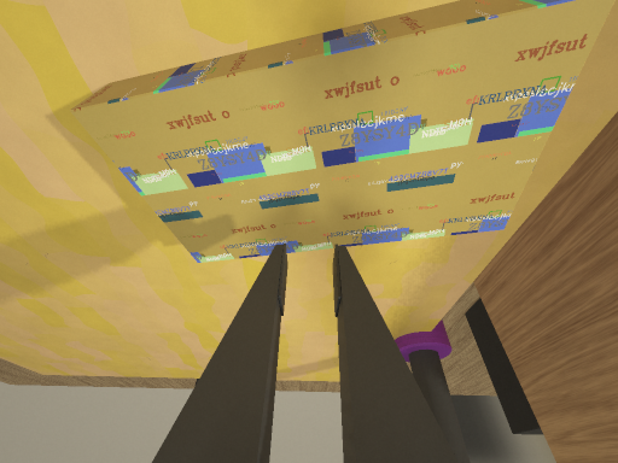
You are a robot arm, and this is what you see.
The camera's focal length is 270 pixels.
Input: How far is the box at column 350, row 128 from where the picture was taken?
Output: around 13.9 centimetres
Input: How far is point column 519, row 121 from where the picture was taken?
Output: around 13.4 centimetres
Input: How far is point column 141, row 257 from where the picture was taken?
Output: around 29.2 centimetres
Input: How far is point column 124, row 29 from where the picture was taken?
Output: around 14.3 centimetres
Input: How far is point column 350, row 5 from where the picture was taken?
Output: around 13.4 centimetres
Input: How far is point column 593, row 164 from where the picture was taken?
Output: around 49.5 centimetres
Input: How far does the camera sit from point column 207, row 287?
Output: around 33.5 centimetres
